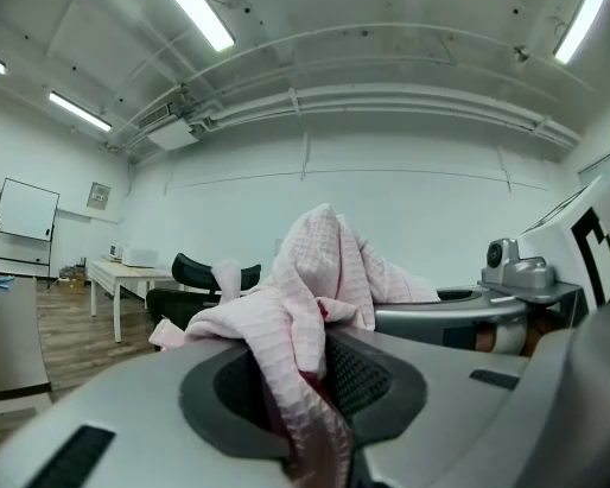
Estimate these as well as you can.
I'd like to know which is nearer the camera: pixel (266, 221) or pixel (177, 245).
pixel (266, 221)
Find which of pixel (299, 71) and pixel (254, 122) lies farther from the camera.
pixel (254, 122)
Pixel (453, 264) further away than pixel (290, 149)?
no
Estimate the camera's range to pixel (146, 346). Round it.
1.3 metres
